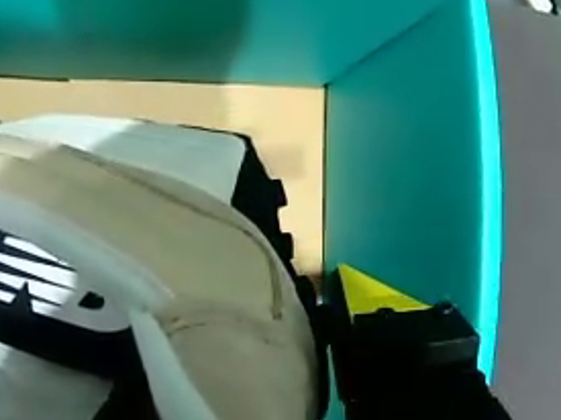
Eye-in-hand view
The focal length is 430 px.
Pixel (x=290, y=102) lies at roughly 237 millimeters from the camera.
From the lens, pixel (x=256, y=86) is about 231 millimeters away.
Depth-wise, of pixel (x=498, y=384) and pixel (x=464, y=264), the nearer is pixel (x=464, y=264).
Weighing pixel (x=190, y=107) against pixel (x=415, y=239) for camera distance, the nearer is pixel (x=415, y=239).
